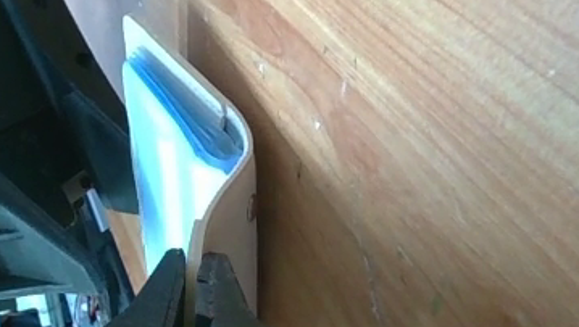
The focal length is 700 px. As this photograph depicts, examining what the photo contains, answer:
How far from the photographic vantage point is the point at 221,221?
15.3cm

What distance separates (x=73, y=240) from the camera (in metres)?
0.22

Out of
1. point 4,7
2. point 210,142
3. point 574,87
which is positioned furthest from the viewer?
point 4,7

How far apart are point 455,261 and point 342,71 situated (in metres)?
0.04

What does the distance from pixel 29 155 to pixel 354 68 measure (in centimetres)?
19.0

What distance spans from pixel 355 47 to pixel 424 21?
0.02 meters

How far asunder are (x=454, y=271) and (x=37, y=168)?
212 millimetres

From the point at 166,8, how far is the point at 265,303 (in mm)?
107

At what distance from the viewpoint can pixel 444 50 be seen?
105mm

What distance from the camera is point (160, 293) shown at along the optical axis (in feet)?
0.36

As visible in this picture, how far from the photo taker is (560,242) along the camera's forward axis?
0.09 meters

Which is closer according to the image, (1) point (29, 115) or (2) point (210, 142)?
(2) point (210, 142)

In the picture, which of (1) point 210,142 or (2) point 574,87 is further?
(1) point 210,142

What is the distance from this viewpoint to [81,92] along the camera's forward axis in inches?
10.30

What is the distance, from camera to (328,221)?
152 mm

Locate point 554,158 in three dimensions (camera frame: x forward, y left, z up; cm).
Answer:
(8.9, -3.2, 0.1)

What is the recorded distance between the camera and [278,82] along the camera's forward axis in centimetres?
16.2

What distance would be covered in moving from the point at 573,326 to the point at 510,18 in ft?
0.13

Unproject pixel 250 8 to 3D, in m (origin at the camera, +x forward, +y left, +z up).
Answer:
(0.168, 0.010, 0.037)

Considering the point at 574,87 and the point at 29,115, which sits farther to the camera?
the point at 29,115

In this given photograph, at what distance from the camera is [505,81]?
0.09 metres

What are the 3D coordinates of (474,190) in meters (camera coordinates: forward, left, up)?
(0.104, -0.027, -0.004)

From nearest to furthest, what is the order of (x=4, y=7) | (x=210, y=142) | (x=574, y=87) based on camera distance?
(x=574, y=87) < (x=210, y=142) < (x=4, y=7)
